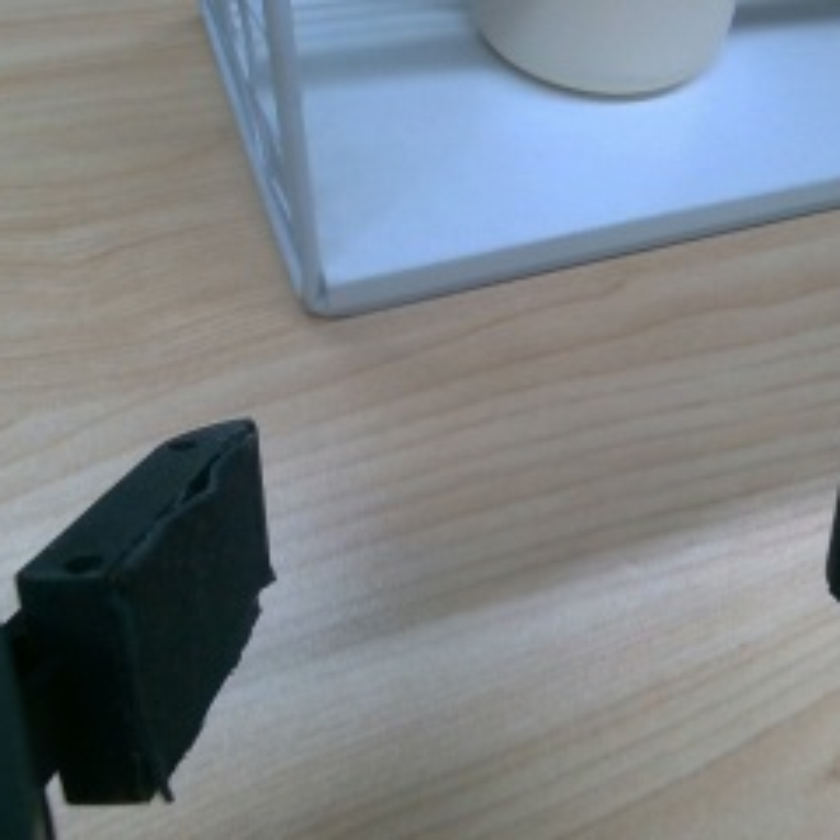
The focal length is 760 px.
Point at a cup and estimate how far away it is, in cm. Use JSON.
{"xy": [617, 47], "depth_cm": 22.3}
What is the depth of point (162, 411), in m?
0.178
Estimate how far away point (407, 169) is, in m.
0.212
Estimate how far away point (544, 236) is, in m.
0.201
